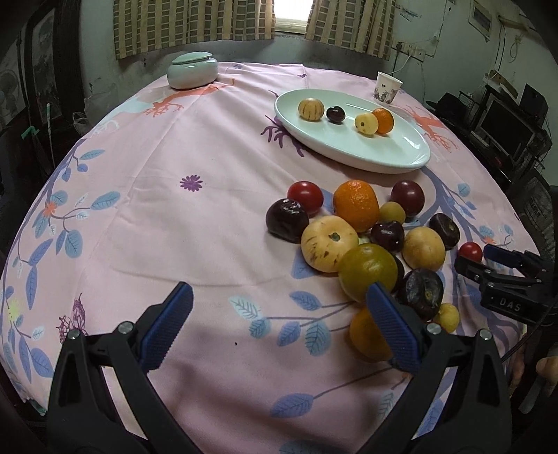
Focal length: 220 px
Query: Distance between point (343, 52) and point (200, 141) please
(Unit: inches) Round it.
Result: 45in
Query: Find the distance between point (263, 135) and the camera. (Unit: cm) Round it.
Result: 28cm
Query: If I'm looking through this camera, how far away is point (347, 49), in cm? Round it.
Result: 87cm
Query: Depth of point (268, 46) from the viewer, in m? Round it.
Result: 0.87m
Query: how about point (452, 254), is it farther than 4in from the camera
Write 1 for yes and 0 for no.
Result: 1
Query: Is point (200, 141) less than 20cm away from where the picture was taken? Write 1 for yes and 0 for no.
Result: 0
